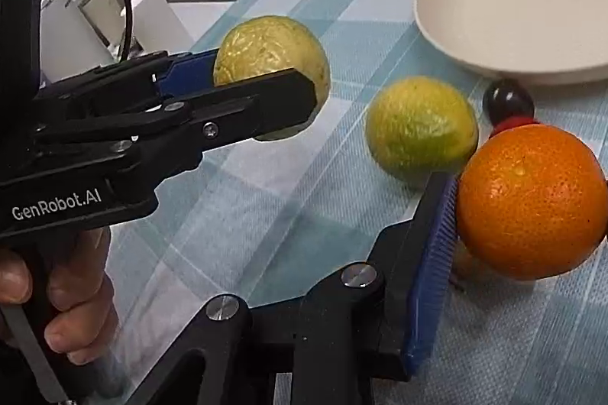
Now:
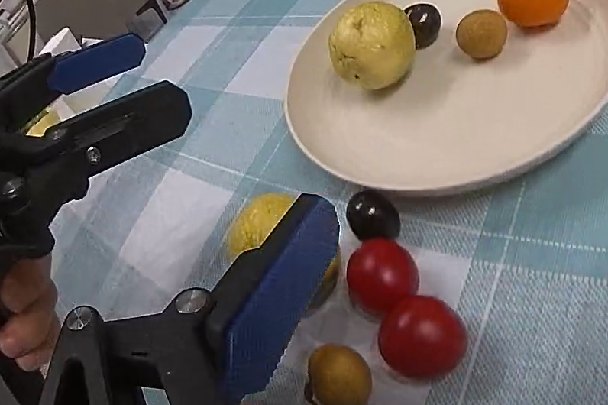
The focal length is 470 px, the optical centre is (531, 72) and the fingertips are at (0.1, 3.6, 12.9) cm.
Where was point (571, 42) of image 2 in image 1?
out of view
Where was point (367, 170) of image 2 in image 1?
[504, 58]
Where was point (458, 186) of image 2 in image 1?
[591, 69]
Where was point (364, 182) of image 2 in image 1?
[502, 67]
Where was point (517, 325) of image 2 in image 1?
out of view
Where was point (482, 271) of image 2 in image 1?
out of view
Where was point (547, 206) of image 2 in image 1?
out of view
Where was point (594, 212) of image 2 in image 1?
out of view
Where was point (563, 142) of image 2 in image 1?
out of view
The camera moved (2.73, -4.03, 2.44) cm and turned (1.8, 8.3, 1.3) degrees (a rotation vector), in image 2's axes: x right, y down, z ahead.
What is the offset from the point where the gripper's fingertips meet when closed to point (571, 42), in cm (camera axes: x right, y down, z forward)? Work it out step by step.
Same point in image 1: out of view, so can't triangulate
Depth by eye ≈ 26.2 cm
Right of the camera = (x − centre x) × depth / focal length = (571 − 531) × 26.2 / 470 = 2.2 cm
Down from the camera = (y − centre y) × depth / focal length = (42 − 72) × 26.2 / 470 = -1.7 cm
Offset = (right, down, depth) − fingertips = (2.2, -1.7, 26.2) − (0.1, 3.6, 12.9) = (2.1, -5.3, 13.3) cm
If I closed now, would that point be between the fingertips? no
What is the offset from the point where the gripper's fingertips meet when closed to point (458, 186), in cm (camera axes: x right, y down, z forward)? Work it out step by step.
Same point in image 1: (591, 69)
Lens distortion: small
Corrected for the turn = (591, 69) rotated by (-1.8, -8.3, -1.3) degrees = (523, 83)
Disparity in y = 83 − 186 = -103 px
Pixels from centre = 83 − 72 = 11 px
Depth = (focal length × move down − pixels from centre × move ahead) / disparity = (470 × (-4.03) − 11 × 2.44) / (-103) = (-1894.1 − 26.84) / (-103) = -1920.94 / (-103) = 18.6 cm
Right of the camera = (x − centre x) × depth / focal length = (458 − 531) × 18.6 / 470 = -2.9 cm
Down from the camera = (y − centre y) × depth / focal length = (186 − 72) × 18.6 / 470 = 4.5 cm
Offset = (right, down, depth) − fingertips = (-2.9, 4.5, 18.6) − (0.1, 3.6, 12.9) = (-3.0, 0.9, 5.7) cm
If I closed now, would that point be between the fingertips? no
